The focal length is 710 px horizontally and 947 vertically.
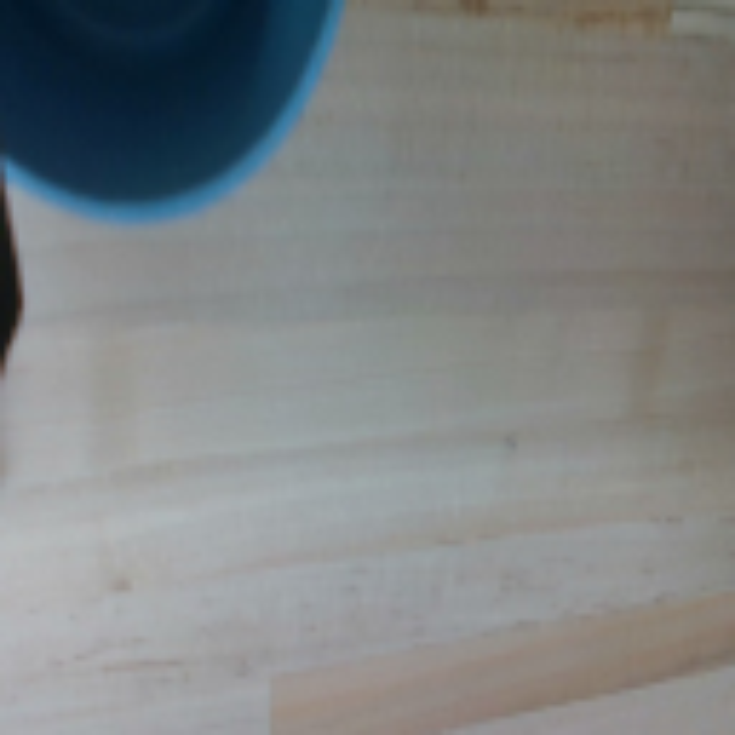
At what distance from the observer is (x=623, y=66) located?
0.25 metres

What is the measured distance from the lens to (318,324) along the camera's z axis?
0.794 ft

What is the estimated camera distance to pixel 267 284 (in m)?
0.23

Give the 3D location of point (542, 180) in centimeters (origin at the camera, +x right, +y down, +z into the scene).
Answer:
(6.1, -4.9, 25.1)

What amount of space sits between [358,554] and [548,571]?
87 mm

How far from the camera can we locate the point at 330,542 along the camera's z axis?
0.27m

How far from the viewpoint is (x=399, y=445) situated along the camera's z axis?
26.5 centimetres

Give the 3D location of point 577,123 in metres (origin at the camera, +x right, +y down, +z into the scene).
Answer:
(0.073, -0.063, 0.249)

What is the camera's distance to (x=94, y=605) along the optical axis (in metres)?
0.25

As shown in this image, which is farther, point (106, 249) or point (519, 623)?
point (519, 623)

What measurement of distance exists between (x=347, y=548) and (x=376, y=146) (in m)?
0.11

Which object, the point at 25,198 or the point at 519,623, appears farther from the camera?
the point at 519,623

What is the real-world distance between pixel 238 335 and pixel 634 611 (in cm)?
20.9

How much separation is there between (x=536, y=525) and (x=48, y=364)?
0.625 feet

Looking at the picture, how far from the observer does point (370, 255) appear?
24.1 cm

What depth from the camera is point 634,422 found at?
294mm

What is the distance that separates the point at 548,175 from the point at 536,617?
0.475 feet

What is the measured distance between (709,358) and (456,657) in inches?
5.54

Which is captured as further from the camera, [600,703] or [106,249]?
[600,703]

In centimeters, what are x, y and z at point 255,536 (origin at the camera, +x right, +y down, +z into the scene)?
(-4.1, 4.7, 25.8)

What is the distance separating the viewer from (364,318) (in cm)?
24.6
